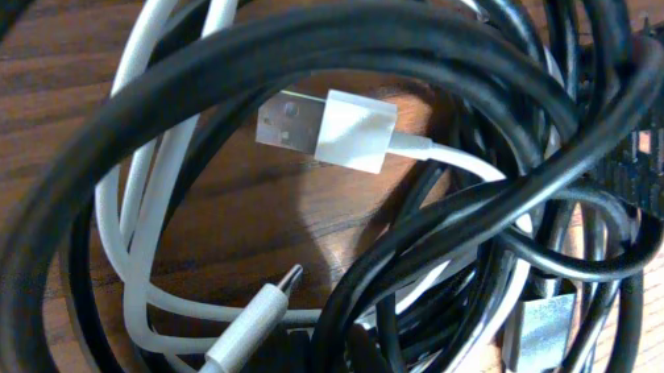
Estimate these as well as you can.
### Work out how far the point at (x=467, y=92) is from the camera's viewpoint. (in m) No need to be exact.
0.08 meters

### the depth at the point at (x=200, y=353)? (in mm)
88 millimeters

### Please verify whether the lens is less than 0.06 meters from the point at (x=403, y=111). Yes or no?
no

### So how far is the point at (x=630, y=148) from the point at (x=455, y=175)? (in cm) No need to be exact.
3 centimeters

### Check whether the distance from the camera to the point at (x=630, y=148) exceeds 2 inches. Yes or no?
yes

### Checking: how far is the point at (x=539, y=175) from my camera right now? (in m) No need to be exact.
0.08 meters

